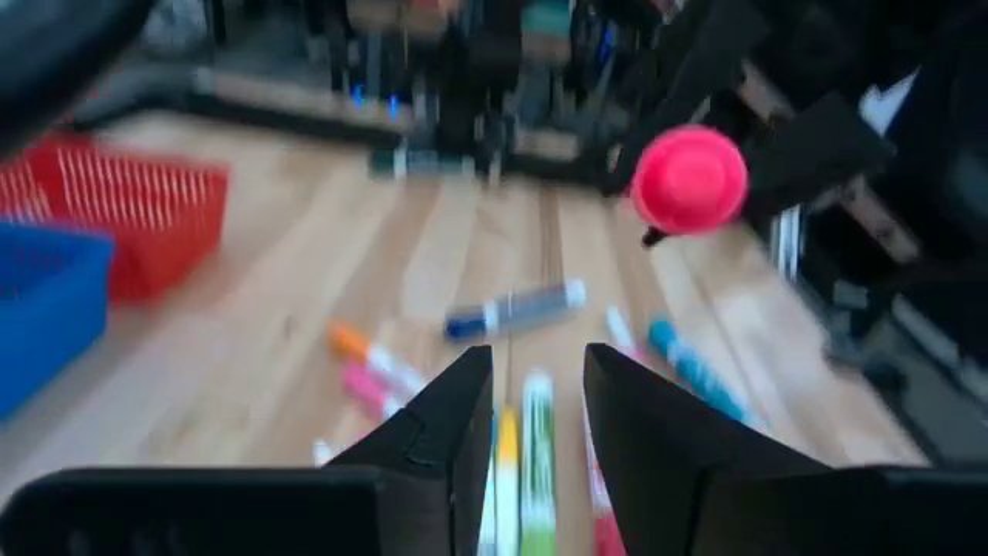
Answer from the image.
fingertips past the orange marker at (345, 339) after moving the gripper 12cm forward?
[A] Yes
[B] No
B
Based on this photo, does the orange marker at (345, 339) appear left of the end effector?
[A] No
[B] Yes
B
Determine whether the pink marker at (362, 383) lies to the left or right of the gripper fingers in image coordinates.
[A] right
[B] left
B
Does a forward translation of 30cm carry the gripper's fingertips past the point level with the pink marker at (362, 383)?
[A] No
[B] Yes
B
